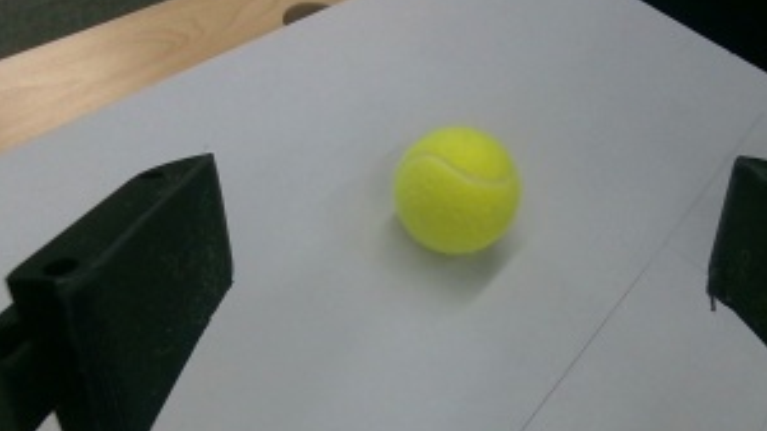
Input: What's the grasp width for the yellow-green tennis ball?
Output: 6.1 cm.
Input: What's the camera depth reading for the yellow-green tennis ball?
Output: 26.5 cm.
